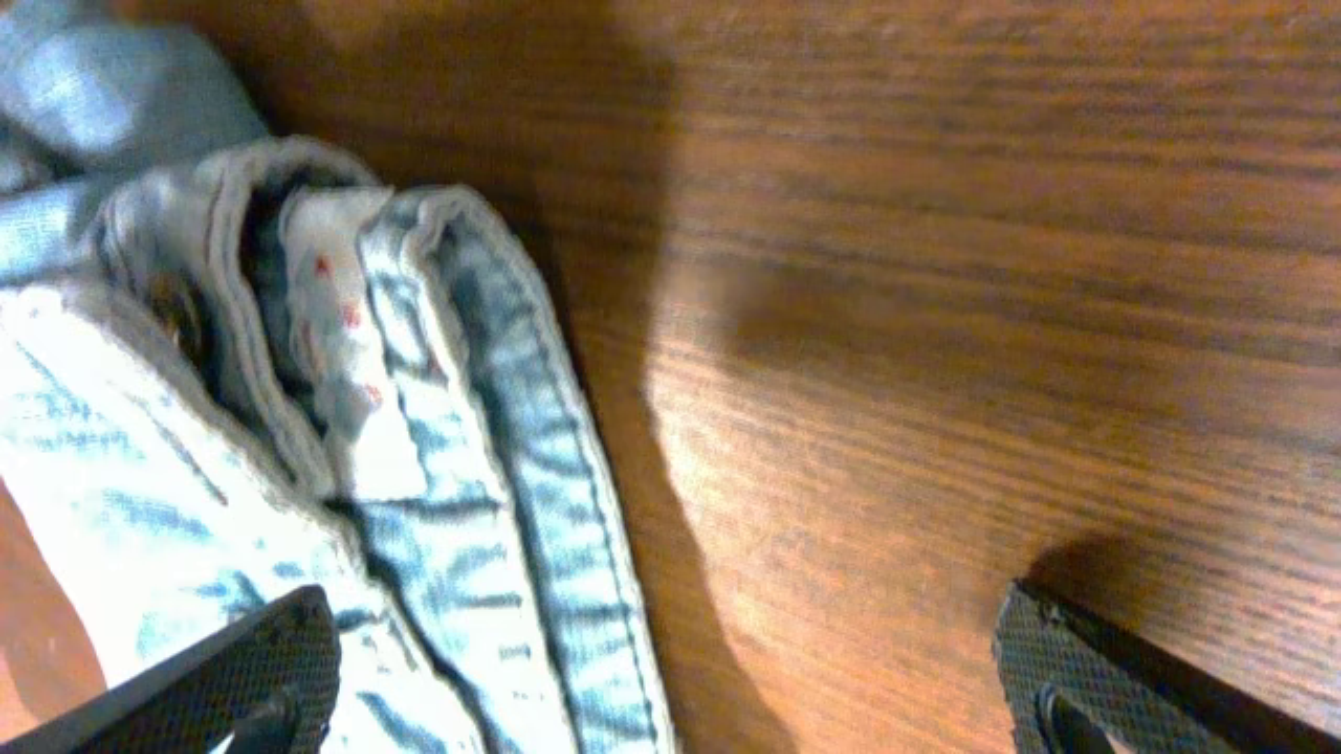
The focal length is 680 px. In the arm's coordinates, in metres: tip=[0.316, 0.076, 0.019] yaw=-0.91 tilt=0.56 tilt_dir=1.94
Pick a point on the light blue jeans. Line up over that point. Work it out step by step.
Light blue jeans: at (296, 417)
Going straight down, the gripper lands at: (751, 534)
Gap right in the picture ≈ -0.062 m
Gap up in the picture ≈ 0.021 m
Picture right, in the arm's axes = (cos(yaw), sin(yaw)) = (cos(-0.91), sin(-0.91)) = (0.614, -0.790)
Picture up, in the arm's axes = (-sin(yaw), cos(yaw)) = (0.790, 0.614)
Move = gap right * picture right + gap up * picture up = -0.062 * (0.614, -0.790) + 0.021 * (0.790, 0.614) = (-0.021, 0.062) m
Goal = tip + move = (0.316, 0.076) + (-0.021, 0.062) = (0.295, 0.138) m
Length of the move = sqrt((-0.021)^2 + 0.062^2) = 0.065 m
Lined up to begin with (within 0.02 m)? 0.065 >= 0.02, so no
